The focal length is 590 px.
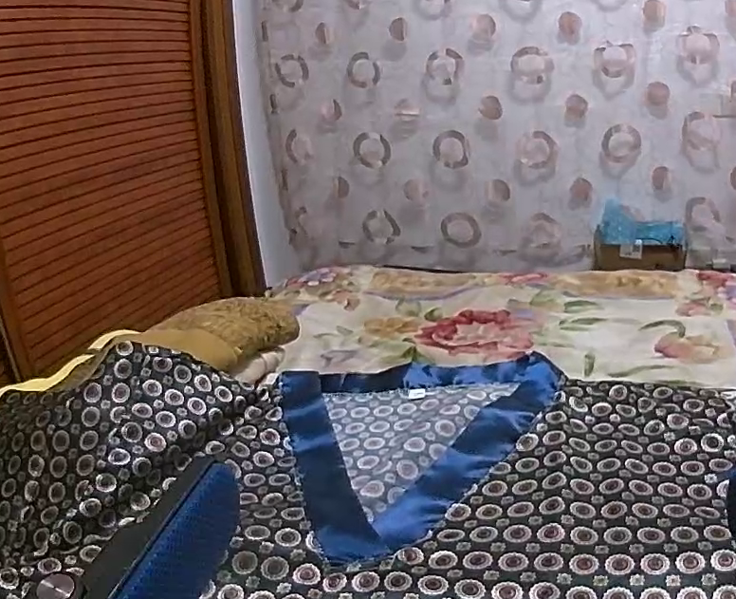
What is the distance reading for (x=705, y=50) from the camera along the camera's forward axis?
1.651m

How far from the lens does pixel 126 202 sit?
3.914 ft

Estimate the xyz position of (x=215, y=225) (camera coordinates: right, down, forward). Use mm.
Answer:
(-399, -187, 1491)

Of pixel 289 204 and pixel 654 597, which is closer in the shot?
pixel 654 597

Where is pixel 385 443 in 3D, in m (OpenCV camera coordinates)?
(0.011, 0.107, 0.431)

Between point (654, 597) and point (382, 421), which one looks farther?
point (382, 421)

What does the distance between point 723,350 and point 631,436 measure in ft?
2.399

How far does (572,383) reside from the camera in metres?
0.457

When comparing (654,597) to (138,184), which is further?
(138,184)

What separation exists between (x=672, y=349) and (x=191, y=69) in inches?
49.70

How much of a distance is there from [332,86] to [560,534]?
7.040 ft

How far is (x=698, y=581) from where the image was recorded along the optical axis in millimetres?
251

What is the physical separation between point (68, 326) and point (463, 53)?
5.289ft

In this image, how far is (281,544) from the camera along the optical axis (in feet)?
1.113

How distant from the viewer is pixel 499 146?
6.757 ft

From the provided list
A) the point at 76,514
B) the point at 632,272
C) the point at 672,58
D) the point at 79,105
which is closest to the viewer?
the point at 76,514

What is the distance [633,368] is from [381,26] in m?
1.648

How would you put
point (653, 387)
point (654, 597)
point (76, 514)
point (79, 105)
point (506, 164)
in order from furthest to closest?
1. point (506, 164)
2. point (79, 105)
3. point (653, 387)
4. point (76, 514)
5. point (654, 597)

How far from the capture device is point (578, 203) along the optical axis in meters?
2.022

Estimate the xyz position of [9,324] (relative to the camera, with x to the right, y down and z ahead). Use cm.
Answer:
(-64.4, 4.3, 91.0)

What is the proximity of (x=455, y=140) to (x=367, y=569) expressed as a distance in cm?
196.8

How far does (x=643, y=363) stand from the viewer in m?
0.969

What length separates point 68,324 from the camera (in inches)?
41.03
